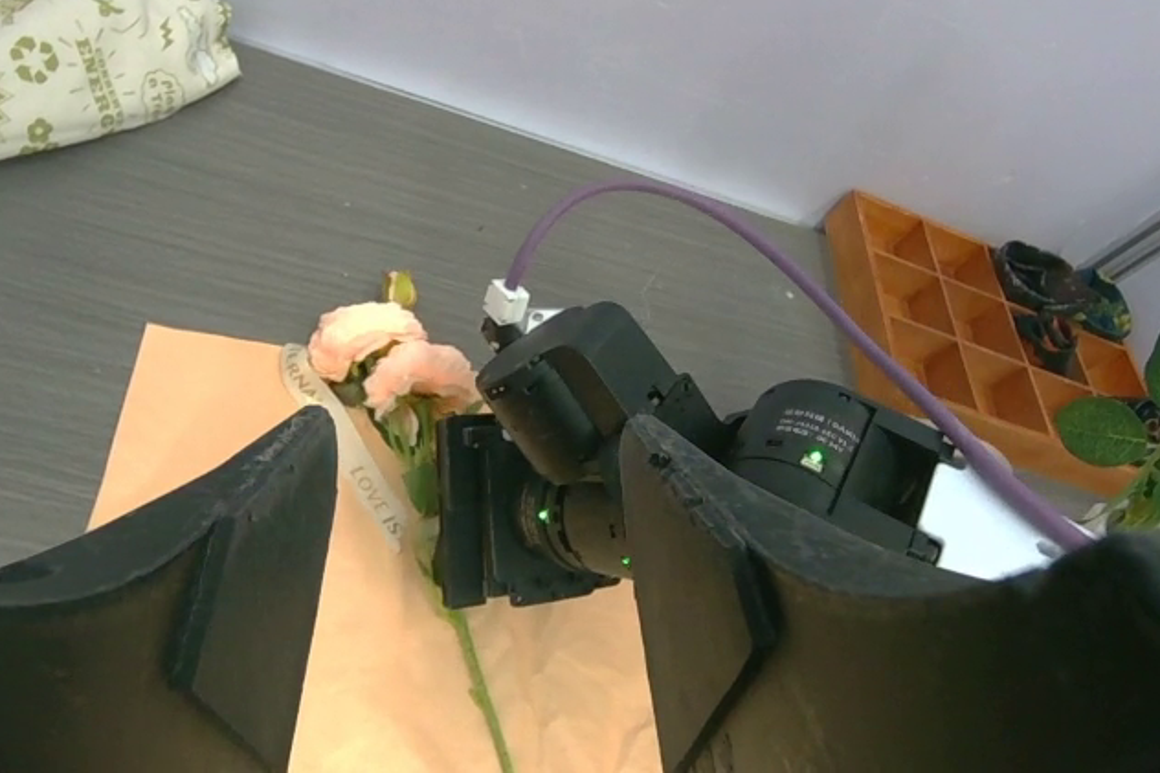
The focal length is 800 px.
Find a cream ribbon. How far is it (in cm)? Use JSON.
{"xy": [307, 386], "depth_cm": 52.7}
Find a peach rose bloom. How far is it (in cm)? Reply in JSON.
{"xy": [360, 327], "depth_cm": 49.6}
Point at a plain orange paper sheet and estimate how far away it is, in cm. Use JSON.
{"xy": [388, 713], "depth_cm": 43.7}
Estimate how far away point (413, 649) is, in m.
0.460
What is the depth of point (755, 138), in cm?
78.9
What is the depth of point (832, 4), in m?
0.676
